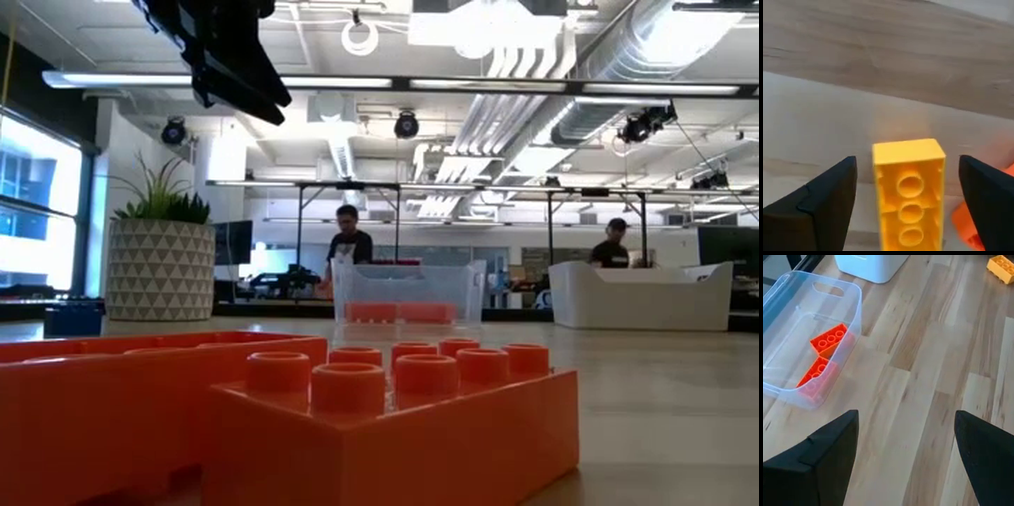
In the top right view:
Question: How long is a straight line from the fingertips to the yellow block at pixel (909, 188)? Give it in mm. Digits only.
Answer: 12

